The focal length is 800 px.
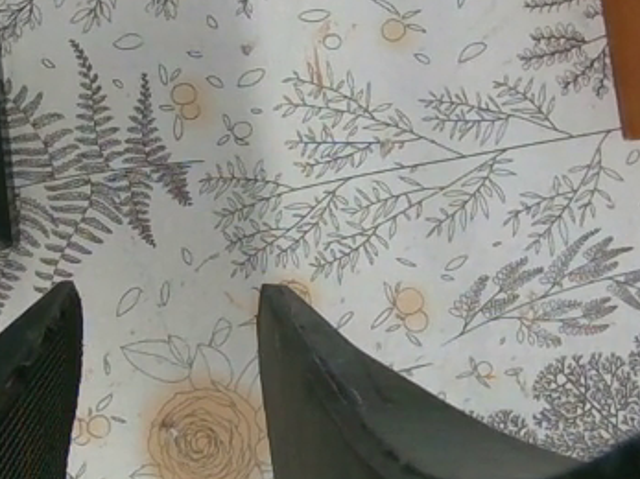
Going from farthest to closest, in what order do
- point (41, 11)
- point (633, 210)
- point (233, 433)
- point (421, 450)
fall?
point (633, 210), point (233, 433), point (41, 11), point (421, 450)

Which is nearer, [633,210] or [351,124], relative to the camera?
[351,124]

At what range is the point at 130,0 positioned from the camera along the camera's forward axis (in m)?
0.274

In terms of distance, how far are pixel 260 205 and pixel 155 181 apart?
0.038 metres

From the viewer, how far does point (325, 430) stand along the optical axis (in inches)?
3.39

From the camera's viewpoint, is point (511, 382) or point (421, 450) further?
point (511, 382)

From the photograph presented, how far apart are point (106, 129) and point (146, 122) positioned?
15 mm

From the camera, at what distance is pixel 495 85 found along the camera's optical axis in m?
0.301

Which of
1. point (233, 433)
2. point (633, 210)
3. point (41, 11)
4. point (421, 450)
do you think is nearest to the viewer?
point (421, 450)

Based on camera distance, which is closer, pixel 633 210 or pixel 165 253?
pixel 165 253

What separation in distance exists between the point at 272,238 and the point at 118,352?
68 mm

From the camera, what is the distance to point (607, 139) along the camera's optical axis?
0.310m

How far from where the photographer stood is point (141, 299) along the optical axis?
0.280m

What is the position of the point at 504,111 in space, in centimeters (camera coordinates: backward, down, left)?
(-30.2, -4.7, -6.4)

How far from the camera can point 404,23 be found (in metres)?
0.293

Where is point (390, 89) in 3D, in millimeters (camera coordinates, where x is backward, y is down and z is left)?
(-294, -54, -24)

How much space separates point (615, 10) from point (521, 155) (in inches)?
2.36

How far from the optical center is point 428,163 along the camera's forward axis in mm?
297

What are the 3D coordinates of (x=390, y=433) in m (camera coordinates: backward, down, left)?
(-0.081, 0.019, -0.006)

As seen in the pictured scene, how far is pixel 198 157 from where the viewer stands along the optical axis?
28.1cm

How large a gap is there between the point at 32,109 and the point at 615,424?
0.240 metres

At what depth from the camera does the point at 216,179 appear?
11.14 inches

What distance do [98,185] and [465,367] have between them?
14.8cm
